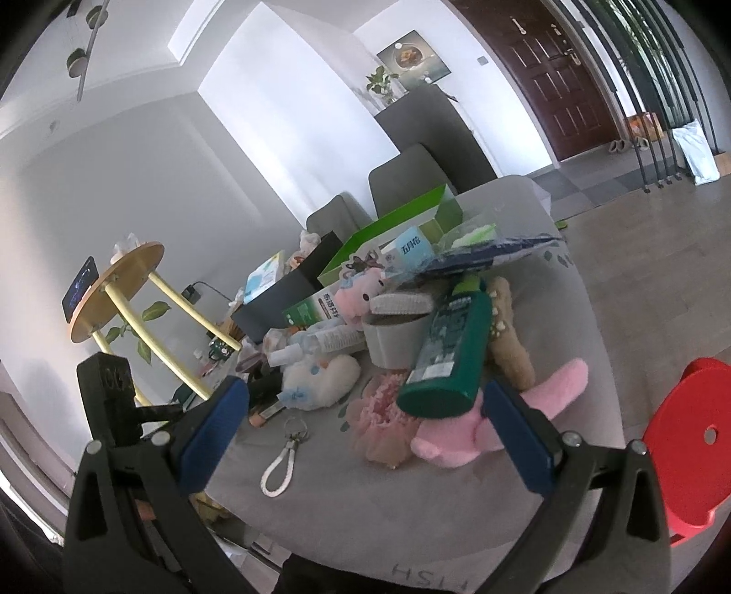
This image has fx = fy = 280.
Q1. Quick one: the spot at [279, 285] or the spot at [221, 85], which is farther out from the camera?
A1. the spot at [221, 85]

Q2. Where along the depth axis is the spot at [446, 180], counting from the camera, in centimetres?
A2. Roughly 124.2 cm from the viewpoint.

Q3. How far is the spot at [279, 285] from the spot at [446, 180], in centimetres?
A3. 102.6 cm or so.

